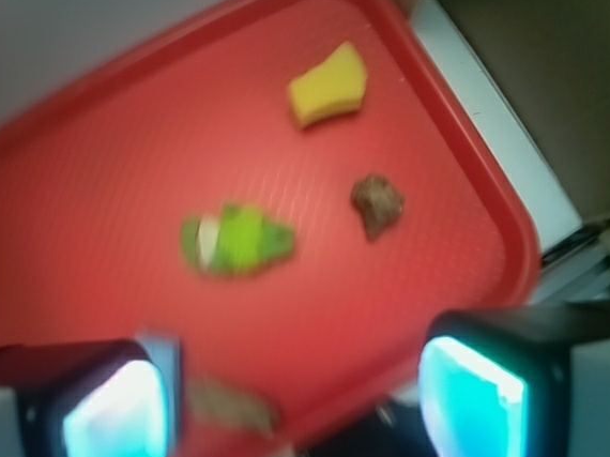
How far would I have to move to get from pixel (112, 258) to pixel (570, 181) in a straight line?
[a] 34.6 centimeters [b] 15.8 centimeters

a

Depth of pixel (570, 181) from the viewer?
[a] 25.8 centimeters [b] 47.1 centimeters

a

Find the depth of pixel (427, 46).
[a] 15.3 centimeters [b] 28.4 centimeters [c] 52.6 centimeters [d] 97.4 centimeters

b

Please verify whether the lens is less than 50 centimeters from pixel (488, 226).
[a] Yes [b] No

a

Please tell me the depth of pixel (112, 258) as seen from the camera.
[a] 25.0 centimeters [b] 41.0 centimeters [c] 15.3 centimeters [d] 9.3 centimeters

a

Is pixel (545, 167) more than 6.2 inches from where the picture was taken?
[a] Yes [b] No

a

